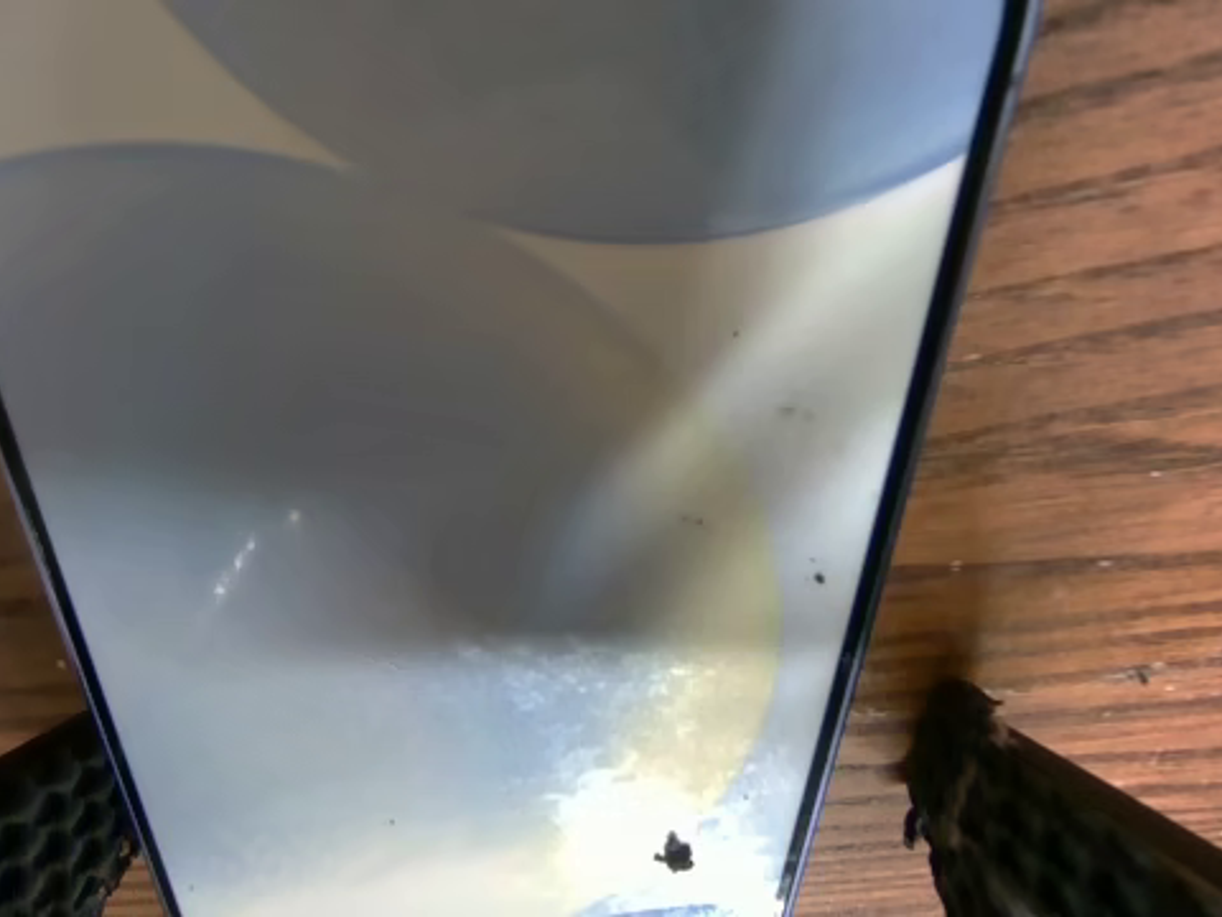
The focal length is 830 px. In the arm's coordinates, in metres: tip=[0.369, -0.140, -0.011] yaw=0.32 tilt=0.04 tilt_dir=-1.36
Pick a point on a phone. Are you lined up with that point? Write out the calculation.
Phone: at (456, 284)
Where the gripper would land: (492, 753)
Offset right in the image ≈ -0.002 m
Offset up in the image ≈ 0.058 m
Image right, in the arm's axes = (cos(yaw), sin(yaw)) = (cos(0.32), sin(0.32)) = (0.949, 0.315)
Image up, in the arm's axes = (-sin(yaw), cos(yaw)) = (-0.315, 0.949)
Move = offset right * image right + offset up * image up = -0.002 * (0.949, 0.315) + 0.058 * (-0.315, 0.949) = (-0.020, 0.054) m
New position = tip + move = (0.369, -0.140) + (-0.020, 0.054) = (0.349, -0.086) m
Length of the move = sqrt((-0.020)^2 + 0.054^2) = 0.058 m
Lined up (within 0.02 m)? 0.058 >= 0.02, so no
